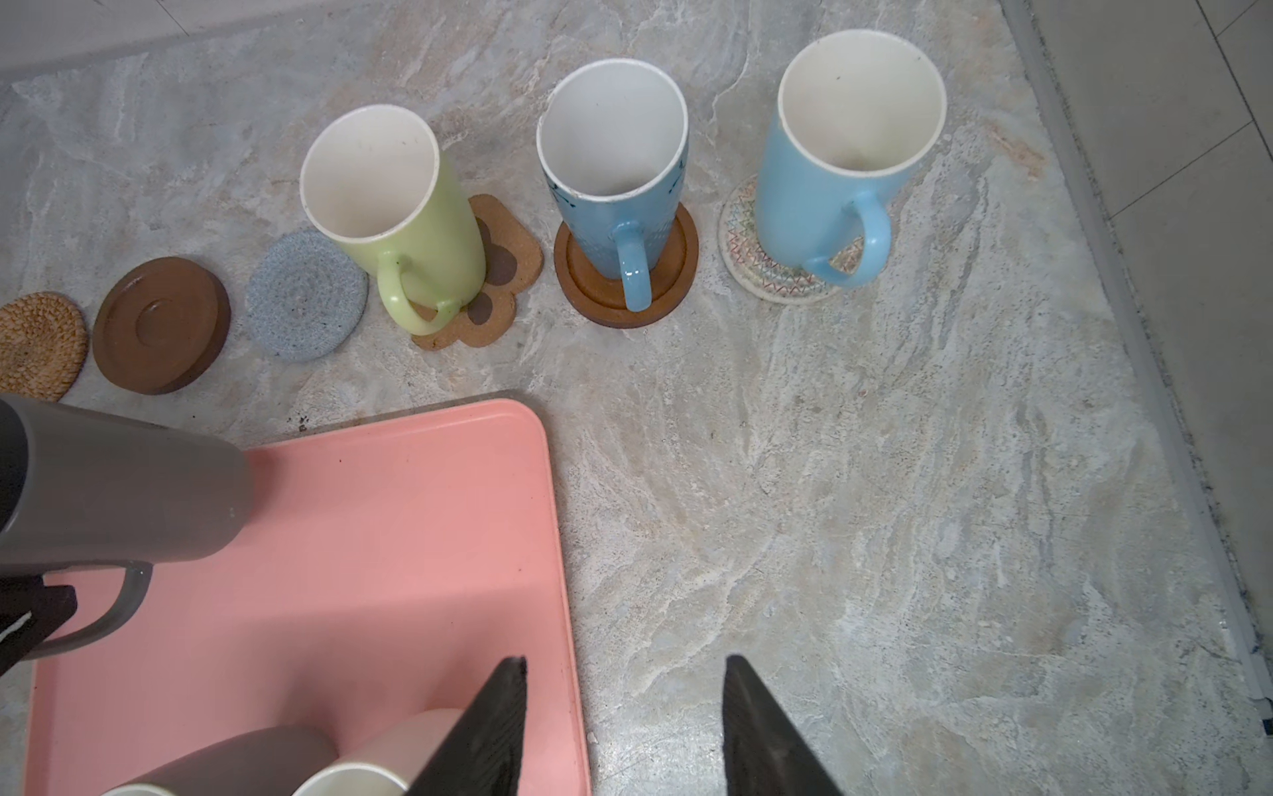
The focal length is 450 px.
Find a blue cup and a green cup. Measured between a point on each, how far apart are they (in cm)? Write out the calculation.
Blue cup: at (859, 117), depth: about 26.8 cm
Green cup: at (382, 197), depth: about 29.5 cm
Difference in the image plane: about 30.2 cm
Depth difference = 29.5 - 26.8 = 2.7 cm
Distance = sqrt(difference in the image plane^2 + depth difference^2) = sqrt(30.2^2 + 2.7^2) = 30.3 cm
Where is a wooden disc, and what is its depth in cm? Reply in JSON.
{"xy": [161, 327], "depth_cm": 36.6}
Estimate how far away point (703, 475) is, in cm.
30.9
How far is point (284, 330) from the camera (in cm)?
35.7
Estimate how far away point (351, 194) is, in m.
0.28
